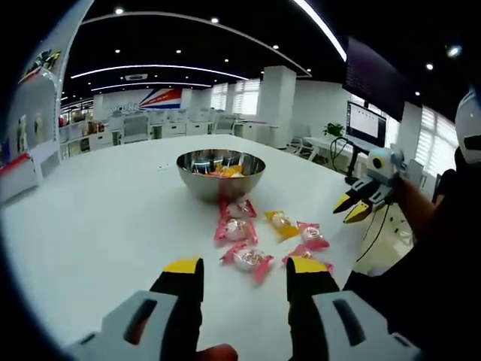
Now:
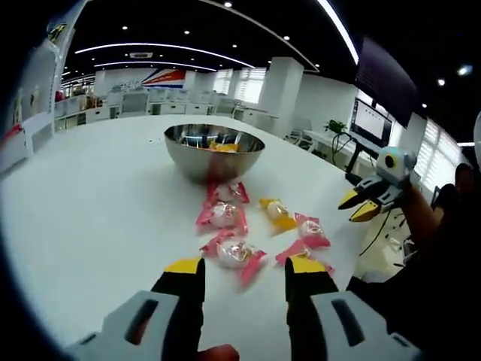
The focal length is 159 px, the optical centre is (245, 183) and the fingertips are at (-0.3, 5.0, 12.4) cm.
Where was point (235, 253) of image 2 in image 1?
[248, 259]
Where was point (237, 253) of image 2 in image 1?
[250, 259]
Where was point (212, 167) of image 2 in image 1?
[221, 190]
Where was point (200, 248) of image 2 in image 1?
[220, 258]
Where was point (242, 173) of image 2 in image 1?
[248, 191]
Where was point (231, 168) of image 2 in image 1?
[238, 189]
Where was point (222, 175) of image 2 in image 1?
[230, 196]
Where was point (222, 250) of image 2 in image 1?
[238, 257]
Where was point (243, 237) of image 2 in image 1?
[254, 246]
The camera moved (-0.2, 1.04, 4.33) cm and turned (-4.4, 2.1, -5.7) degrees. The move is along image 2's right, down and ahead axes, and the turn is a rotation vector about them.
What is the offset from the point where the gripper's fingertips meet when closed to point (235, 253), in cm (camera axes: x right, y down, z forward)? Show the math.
Match in image 1: (248, 259)
Lens distortion: small
With the camera's turn undone = (248, 259) rotated by (4.4, -2.1, 5.7) degrees = (235, 244)
Parallax in y = 244 - 253 = -9 px, too small to triangulate
Estimated depth ≈ 16.0 cm
Right of the camera ≈ -1.1 cm
Down from the camera ≈ 7.6 cm
From the fingertips = (right, down, depth) - fingertips = (-1.1, 7.6, 16.0) - (-0.3, 5.0, 12.4) = (-0.8, 2.6, 3.6) cm
Between the fingers? no
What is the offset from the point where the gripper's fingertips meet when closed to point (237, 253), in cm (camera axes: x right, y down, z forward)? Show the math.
Match in image 1: (250, 259)
Lens distortion: small
With the camera's turn undone = (250, 259) rotated by (4.4, -2.1, 5.7) degrees = (237, 244)
Parallax in y = 244 - 253 = -9 px, too small to triangulate
Estimated depth ≈ 16.0 cm
Right of the camera ≈ -0.9 cm
Down from the camera ≈ 7.6 cm
From the fingertips = (right, down, depth) - fingertips = (-0.9, 7.6, 16.0) - (-0.3, 5.0, 12.4) = (-0.6, 2.6, 3.6) cm
Between the fingers? no
